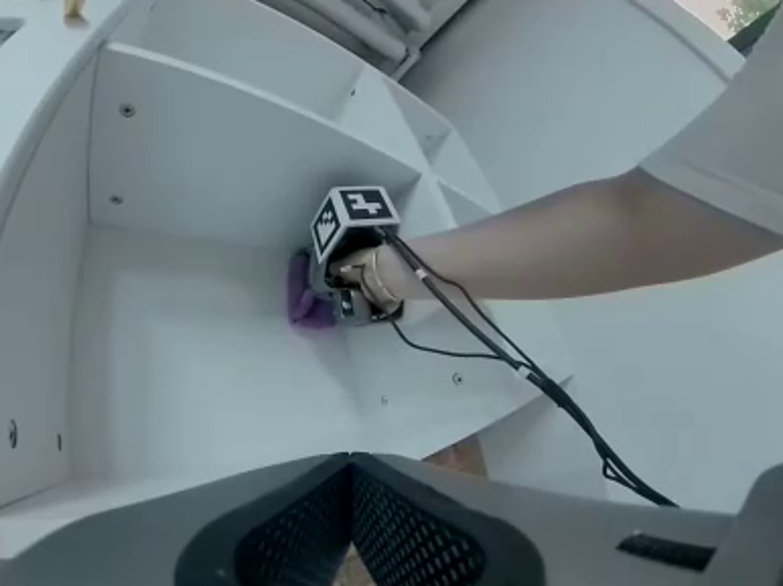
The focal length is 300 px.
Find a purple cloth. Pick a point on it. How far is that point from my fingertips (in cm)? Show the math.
Where the fingertips would meet: pixel (373, 439), depth ≈ 11.0 cm
Purple cloth: pixel (309, 311), depth ≈ 46.5 cm
Forward = object depth - fingertip depth = 46.5 - 11.0 = 35.5 cm
Right of the fingertips ≈ -7.4 cm
Down from the fingertips ≈ -3.4 cm
Distance = √(forward² + right² + down²) = √(35.5² + (-7.4)² + (-3.4)²) = 36.4 cm
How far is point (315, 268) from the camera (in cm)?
36.9
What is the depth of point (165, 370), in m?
0.324
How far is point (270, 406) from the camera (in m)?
0.387
